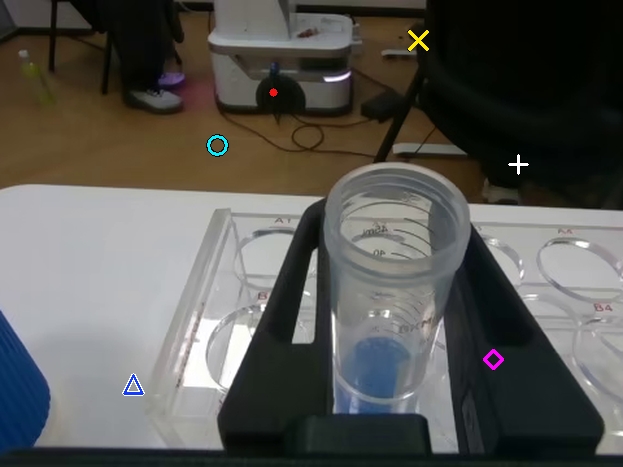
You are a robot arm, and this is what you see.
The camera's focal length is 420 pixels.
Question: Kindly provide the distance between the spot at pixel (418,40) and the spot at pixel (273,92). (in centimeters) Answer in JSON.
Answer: {"value_cm": 86.8}

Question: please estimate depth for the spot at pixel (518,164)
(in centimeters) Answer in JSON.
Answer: {"value_cm": 80.7}

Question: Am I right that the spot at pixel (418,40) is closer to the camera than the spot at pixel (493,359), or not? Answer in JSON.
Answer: {"value": false}

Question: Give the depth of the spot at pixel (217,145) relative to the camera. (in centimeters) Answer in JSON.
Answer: {"value_cm": 162.8}

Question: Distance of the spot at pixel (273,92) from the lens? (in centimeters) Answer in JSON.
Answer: {"value_cm": 169.4}

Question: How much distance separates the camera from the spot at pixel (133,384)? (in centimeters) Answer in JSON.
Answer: {"value_cm": 18.8}

